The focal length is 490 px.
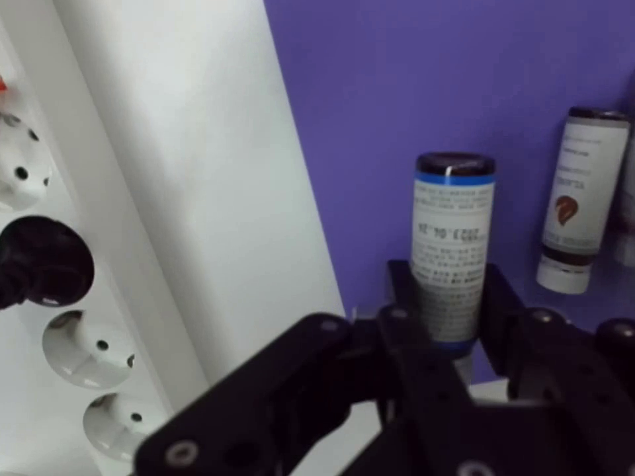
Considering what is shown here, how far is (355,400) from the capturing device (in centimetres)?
12.3

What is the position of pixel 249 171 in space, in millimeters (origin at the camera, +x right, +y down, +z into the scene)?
(-32, -31, 230)

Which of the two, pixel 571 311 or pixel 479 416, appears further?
pixel 571 311

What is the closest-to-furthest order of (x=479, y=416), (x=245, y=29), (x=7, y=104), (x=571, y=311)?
(x=479, y=416), (x=7, y=104), (x=245, y=29), (x=571, y=311)

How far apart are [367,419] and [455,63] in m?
0.189

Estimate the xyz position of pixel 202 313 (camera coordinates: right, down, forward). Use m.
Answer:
(-0.059, 0.039, 0.256)

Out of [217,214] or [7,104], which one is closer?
[7,104]

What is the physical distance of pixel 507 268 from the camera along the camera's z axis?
0.229 m

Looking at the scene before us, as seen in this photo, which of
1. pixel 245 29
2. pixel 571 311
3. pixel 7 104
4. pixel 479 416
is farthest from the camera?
pixel 571 311

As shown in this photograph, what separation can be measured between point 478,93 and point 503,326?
0.116 meters

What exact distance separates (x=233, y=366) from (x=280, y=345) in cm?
16.3

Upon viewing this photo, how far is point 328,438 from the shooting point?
274mm

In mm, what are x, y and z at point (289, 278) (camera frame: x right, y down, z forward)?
(-14, 20, 245)

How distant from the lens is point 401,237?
0.755 ft

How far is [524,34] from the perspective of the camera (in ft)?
0.645

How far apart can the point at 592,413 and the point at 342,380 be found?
0.186 ft

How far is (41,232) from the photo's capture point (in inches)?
7.89

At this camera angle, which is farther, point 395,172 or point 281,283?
point 281,283

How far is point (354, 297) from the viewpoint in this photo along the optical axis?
243 millimetres

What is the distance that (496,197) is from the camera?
21.9cm

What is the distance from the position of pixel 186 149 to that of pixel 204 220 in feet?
0.113

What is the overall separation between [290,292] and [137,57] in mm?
128

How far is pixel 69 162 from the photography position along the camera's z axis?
198 mm
